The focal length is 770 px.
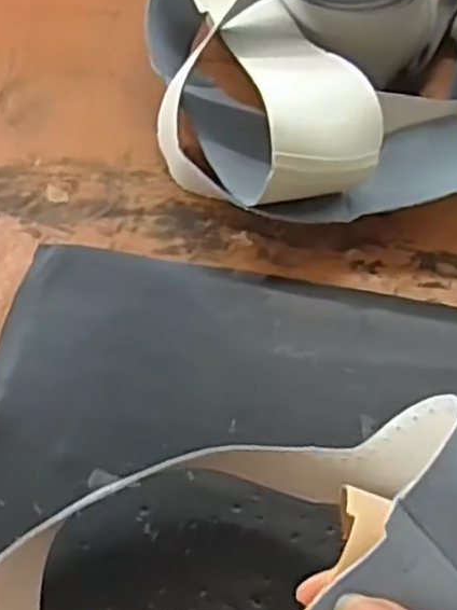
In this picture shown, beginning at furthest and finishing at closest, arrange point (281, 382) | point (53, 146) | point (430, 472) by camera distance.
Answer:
point (53, 146)
point (281, 382)
point (430, 472)

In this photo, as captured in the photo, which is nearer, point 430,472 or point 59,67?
point 430,472

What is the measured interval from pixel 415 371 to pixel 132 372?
0.509ft

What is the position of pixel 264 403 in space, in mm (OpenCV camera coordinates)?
(19, 54, 413)

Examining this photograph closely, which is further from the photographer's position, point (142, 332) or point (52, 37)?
point (52, 37)

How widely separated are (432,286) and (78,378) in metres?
0.219

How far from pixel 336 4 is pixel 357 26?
0.071ft

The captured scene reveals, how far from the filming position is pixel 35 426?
0.409m

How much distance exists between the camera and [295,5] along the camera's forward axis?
510 millimetres

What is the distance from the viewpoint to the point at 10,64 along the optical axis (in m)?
0.566

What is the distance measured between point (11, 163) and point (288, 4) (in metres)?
0.208

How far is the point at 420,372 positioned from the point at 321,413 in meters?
0.059

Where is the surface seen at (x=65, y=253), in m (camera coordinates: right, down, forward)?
(-0.096, -0.029, 0.459)

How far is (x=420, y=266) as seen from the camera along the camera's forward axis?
480 millimetres

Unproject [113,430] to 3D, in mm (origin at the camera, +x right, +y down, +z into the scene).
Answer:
(-61, 67, 410)

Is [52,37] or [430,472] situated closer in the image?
[430,472]

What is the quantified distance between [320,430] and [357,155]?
155 millimetres

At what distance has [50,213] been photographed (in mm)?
505

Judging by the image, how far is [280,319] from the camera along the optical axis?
439 millimetres

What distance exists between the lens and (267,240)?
0.490 m

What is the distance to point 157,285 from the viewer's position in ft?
1.476

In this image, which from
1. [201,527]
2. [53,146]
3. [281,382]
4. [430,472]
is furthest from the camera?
[53,146]

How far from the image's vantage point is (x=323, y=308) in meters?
0.441
